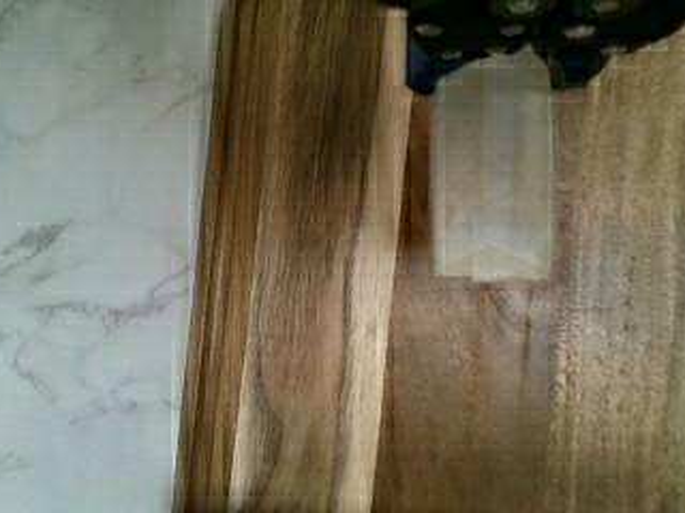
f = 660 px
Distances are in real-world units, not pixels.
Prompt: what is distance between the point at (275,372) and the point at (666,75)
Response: 21.3 cm

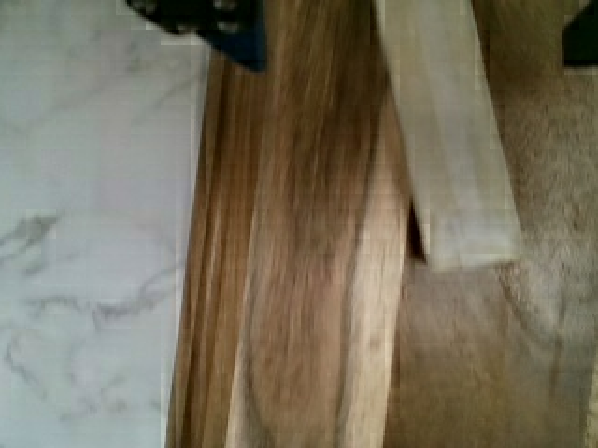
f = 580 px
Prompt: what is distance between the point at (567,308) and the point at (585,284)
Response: 1.1 cm

